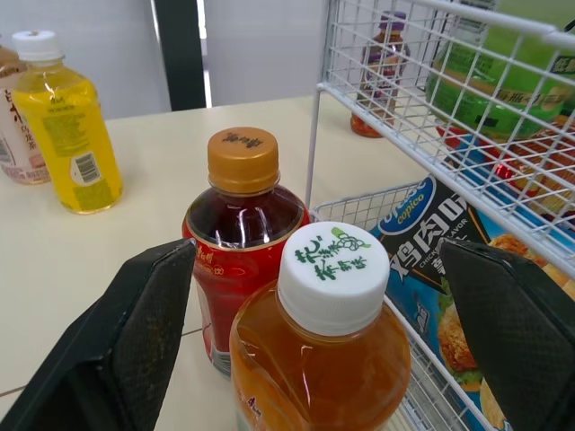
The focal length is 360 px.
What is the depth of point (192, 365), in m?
0.235
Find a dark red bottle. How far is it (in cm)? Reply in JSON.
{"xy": [241, 224], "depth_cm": 15.5}
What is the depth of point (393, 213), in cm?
26.0
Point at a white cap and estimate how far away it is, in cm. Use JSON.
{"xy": [333, 274], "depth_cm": 9.1}
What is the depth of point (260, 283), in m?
0.159
